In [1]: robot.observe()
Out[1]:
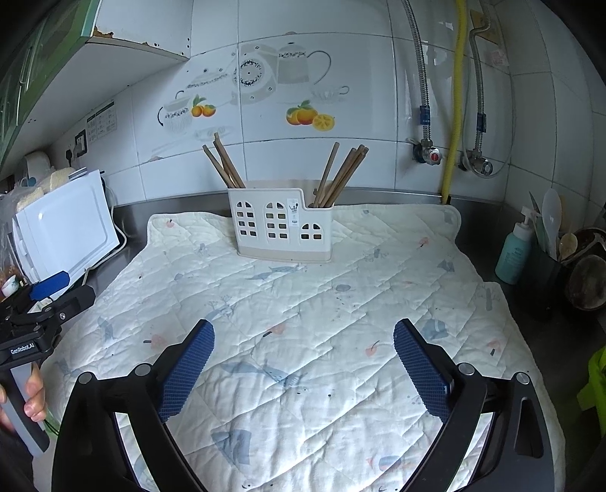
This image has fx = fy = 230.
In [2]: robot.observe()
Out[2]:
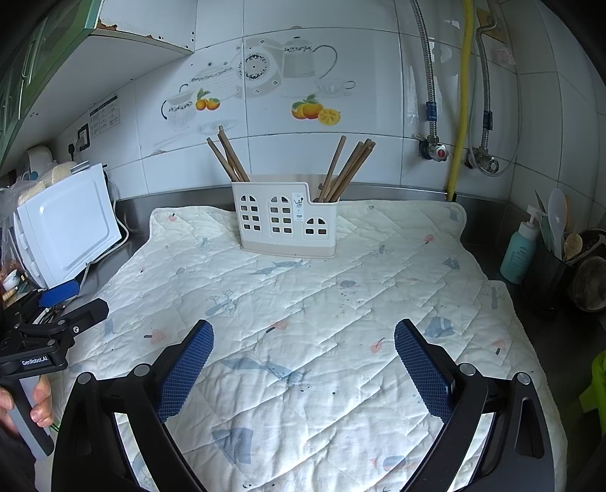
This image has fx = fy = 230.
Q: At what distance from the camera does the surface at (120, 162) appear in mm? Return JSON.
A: {"value_mm": 498}
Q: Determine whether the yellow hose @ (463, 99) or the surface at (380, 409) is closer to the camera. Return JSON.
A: {"value": "surface at (380, 409)"}
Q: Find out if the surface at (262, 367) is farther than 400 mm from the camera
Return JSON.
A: {"value": false}
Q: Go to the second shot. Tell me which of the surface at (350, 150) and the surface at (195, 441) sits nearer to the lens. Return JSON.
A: {"value": "surface at (195, 441)"}
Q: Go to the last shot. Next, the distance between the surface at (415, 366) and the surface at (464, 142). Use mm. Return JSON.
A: {"value_mm": 512}
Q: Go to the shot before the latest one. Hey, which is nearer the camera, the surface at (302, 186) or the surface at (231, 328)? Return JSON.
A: {"value": "surface at (231, 328)"}
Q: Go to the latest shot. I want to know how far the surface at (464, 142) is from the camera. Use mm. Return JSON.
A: {"value_mm": 367}
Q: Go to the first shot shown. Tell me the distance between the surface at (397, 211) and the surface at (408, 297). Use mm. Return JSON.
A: {"value_mm": 208}
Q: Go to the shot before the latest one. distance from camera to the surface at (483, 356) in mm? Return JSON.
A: {"value_mm": 214}
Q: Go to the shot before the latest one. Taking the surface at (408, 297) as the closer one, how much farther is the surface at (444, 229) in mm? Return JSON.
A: {"value_mm": 129}
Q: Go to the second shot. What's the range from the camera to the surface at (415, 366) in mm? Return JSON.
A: {"value_mm": 79}
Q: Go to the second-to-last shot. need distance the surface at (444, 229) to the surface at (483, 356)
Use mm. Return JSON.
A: {"value_mm": 328}
